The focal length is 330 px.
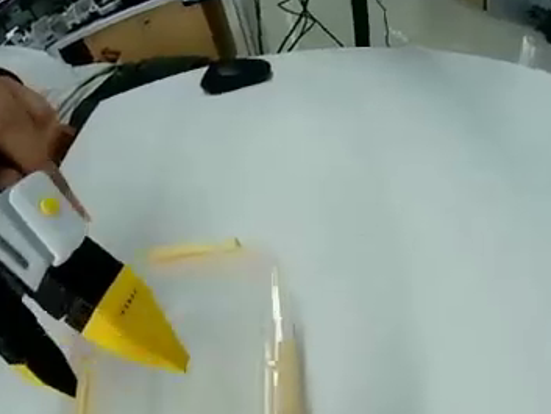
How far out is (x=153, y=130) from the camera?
0.420m

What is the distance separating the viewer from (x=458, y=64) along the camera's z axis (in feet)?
1.476

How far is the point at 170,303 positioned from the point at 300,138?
0.215 m

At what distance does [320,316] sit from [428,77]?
39.1 cm

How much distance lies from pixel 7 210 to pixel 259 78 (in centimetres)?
41.4

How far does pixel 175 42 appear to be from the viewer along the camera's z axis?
1484 mm

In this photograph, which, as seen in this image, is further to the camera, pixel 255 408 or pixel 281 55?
pixel 281 55

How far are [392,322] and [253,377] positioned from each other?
4.03 inches

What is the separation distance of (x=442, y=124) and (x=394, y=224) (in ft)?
0.563

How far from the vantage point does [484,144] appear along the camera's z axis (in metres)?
0.315

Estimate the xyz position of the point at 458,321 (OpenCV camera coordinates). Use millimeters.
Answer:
(132, 73, 198)

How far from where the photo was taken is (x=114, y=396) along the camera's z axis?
194 millimetres

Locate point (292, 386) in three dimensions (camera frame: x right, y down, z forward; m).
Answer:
(0.013, 0.113, 0.186)

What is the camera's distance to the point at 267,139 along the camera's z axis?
355mm

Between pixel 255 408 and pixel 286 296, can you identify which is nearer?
pixel 255 408

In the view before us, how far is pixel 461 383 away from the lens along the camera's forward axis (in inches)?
6.65

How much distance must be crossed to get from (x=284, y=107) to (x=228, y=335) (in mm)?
284

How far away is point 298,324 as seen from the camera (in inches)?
8.47

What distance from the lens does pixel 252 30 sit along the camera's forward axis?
1.598 metres

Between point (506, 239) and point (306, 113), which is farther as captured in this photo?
point (306, 113)

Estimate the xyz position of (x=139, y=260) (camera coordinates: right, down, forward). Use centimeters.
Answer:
(-12.2, 4.4, 27.5)

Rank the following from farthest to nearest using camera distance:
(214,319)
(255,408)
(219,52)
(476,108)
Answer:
1. (219,52)
2. (476,108)
3. (214,319)
4. (255,408)

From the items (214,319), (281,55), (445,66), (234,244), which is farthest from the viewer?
(281,55)
